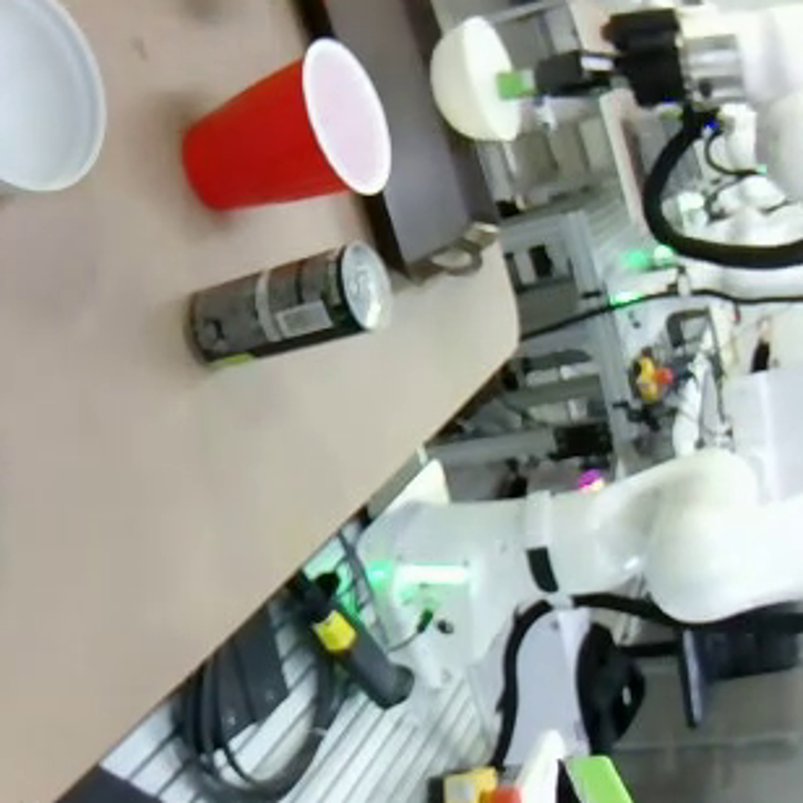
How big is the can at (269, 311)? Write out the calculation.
Physical size ≈ 12.1 cm
Edge pixels: (191, 333), (390, 279)
Size in pixels = √((390 - 191)² + (333 - 279)²) = 206 px
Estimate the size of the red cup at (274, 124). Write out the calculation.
Physical size ≈ 12.9 cm
Edge pixels: (185, 135), (385, 112)
Size in pixels = √((385 - 185)² + (135 - 112)²) = 201 px
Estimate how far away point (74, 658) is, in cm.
45.2
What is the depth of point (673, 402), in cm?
234.9
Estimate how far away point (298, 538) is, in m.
0.638
